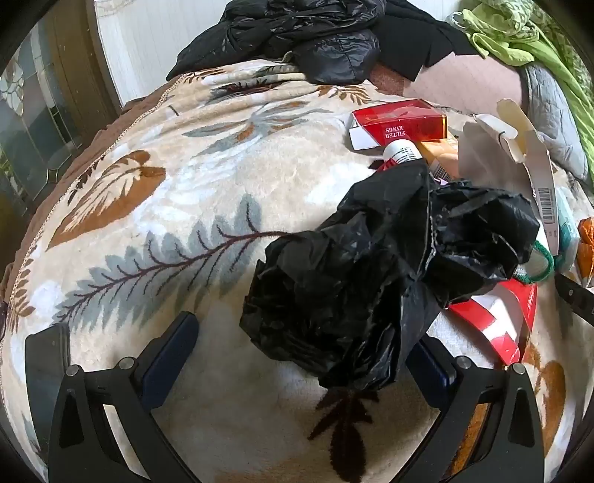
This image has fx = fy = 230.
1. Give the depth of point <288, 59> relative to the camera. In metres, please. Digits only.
0.338
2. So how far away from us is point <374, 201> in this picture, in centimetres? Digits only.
6.9
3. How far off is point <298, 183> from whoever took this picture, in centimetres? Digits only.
14.3
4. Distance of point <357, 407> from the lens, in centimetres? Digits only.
7.7
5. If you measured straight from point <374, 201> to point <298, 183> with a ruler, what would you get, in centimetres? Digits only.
8.3
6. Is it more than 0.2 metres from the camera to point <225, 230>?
no
